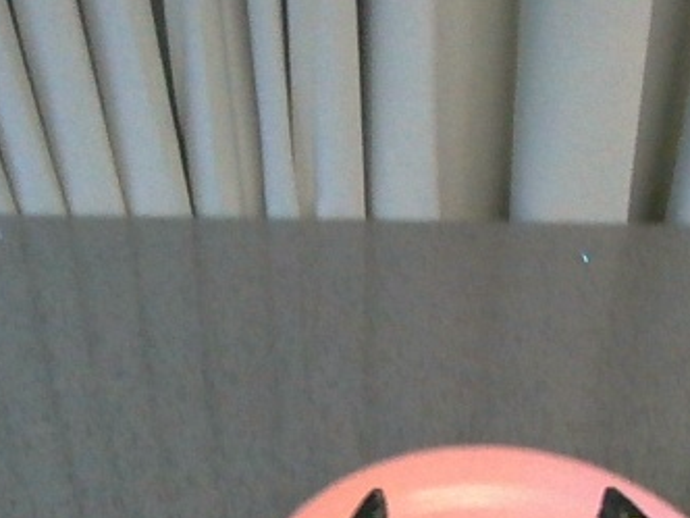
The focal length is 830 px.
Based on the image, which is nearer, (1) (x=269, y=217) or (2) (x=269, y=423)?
(2) (x=269, y=423)

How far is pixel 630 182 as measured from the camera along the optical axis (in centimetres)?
64.6

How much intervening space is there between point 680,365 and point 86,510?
0.335m

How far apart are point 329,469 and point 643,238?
35.4 cm

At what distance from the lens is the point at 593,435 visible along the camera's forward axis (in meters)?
0.419

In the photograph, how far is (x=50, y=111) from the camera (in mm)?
640

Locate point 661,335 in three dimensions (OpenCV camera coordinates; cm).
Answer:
(19.9, 4.8, 50.5)

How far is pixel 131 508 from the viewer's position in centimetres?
37.9

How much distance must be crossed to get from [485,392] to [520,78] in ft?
0.900

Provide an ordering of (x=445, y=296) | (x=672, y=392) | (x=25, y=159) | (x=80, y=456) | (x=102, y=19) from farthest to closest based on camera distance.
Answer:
(x=25, y=159) > (x=102, y=19) > (x=445, y=296) > (x=672, y=392) > (x=80, y=456)

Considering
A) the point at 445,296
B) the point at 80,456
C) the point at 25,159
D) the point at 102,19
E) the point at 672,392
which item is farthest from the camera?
the point at 25,159

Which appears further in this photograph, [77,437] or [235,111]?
[235,111]

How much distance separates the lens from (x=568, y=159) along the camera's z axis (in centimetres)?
62.8

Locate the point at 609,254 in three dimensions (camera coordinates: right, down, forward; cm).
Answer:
(19.8, -0.3, 60.7)

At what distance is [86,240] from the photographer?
0.640 meters

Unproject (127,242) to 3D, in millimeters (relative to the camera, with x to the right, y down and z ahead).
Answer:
(-162, -11, 639)

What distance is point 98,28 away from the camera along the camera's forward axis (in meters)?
0.608

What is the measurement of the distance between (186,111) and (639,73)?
334mm

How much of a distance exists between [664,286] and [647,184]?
12.6cm

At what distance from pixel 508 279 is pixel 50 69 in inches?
14.13

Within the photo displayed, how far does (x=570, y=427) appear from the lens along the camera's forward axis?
425 millimetres

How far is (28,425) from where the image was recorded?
0.439 m

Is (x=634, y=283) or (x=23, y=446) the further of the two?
(x=634, y=283)
